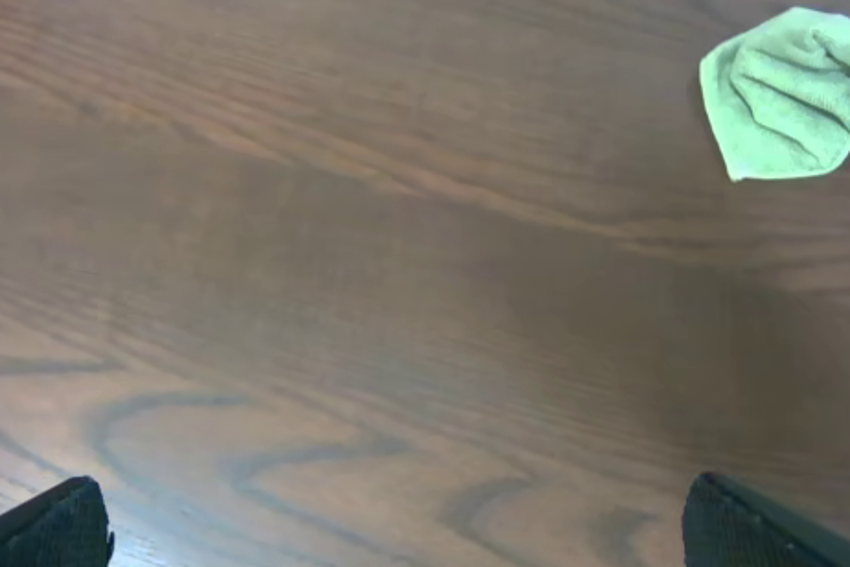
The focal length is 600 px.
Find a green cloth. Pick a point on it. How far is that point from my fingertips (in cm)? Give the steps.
Where the fingertips would meet: pixel (385, 522), depth ≈ 9.5 cm
Green cloth: pixel (819, 83), depth ≈ 42.3 cm
Ahead = object depth - fingertip depth = 42.3 - 9.5 = 32.8 cm
Right of the fingertips ≈ 31.0 cm
Down from the fingertips ≈ -19.2 cm
Total distance = √(ahead² + right² + down²) = √(32.8² + 31.0² + (-19.2)²) = 49.0 cm
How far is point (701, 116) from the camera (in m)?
0.48
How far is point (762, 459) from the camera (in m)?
0.38
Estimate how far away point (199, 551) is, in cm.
35.6
